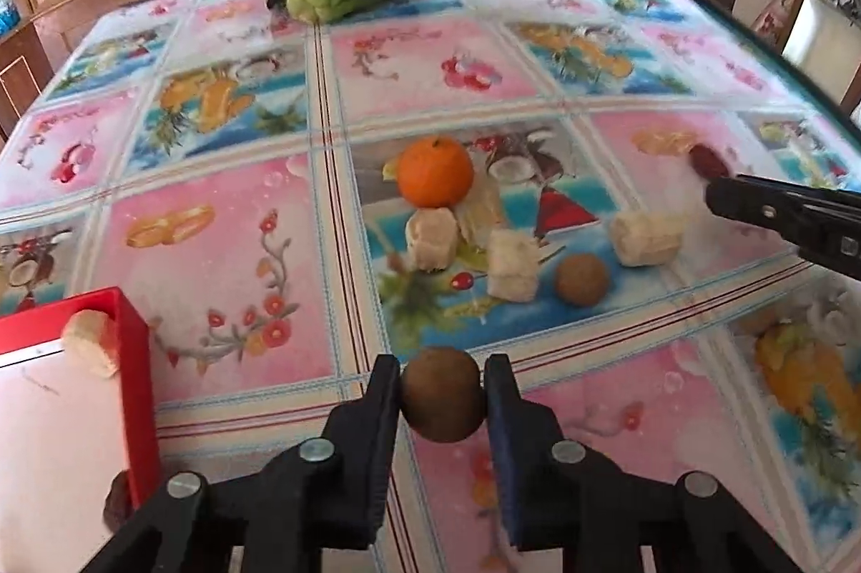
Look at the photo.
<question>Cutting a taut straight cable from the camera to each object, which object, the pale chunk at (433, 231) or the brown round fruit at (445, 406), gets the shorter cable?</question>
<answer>The brown round fruit.</answer>
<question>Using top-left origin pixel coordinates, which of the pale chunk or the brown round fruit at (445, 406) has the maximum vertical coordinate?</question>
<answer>The brown round fruit.</answer>
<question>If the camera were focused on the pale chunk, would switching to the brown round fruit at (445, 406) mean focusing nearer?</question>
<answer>Yes.</answer>
